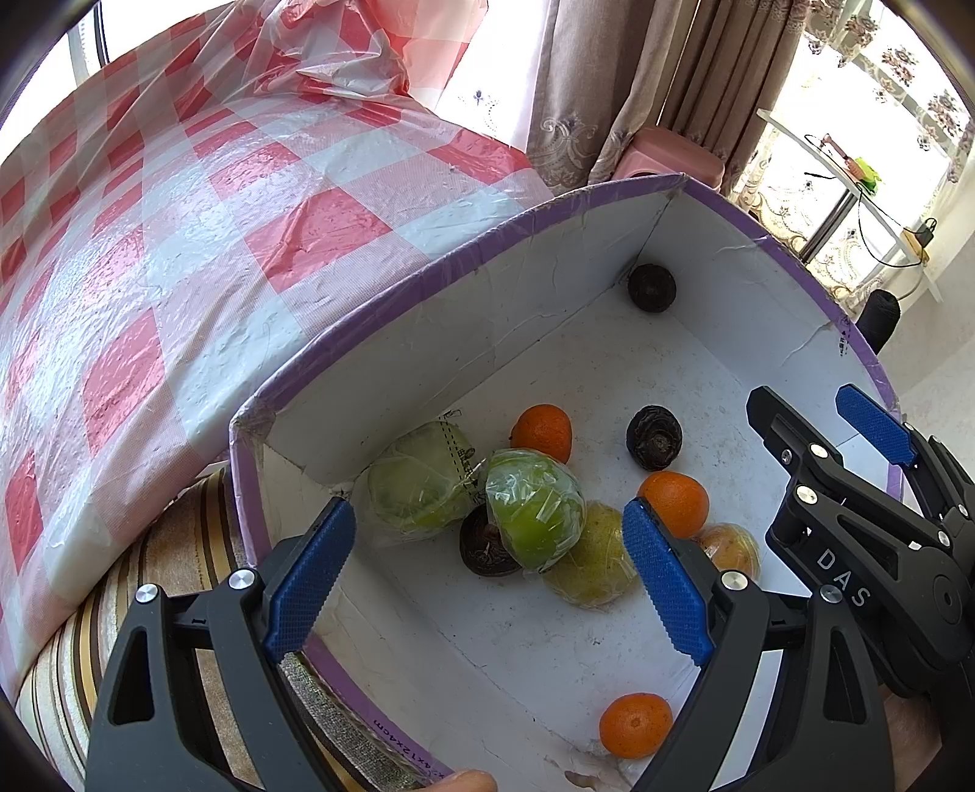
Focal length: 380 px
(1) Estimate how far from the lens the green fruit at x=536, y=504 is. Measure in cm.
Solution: Maybe 14.7 cm.
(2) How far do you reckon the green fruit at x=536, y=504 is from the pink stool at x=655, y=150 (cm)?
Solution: Approximately 103.8 cm.
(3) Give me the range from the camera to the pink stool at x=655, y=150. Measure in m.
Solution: The depth is 0.763 m.
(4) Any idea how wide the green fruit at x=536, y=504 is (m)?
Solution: Around 0.040 m, I'd say.
